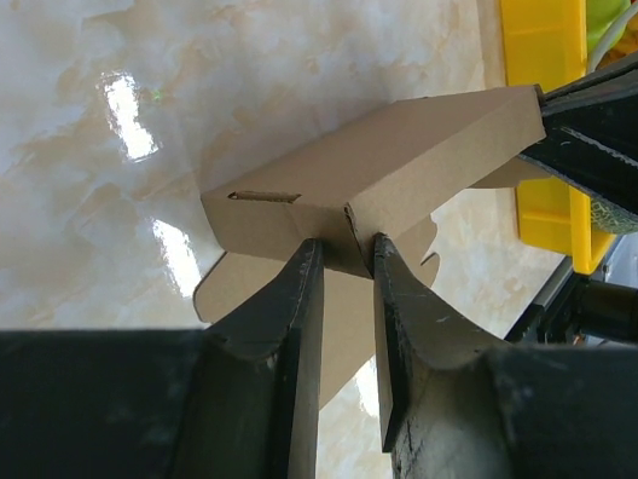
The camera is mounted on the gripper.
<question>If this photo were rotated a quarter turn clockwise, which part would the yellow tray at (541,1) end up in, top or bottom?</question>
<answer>bottom</answer>
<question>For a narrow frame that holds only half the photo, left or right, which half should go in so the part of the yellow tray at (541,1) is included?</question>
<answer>right</answer>
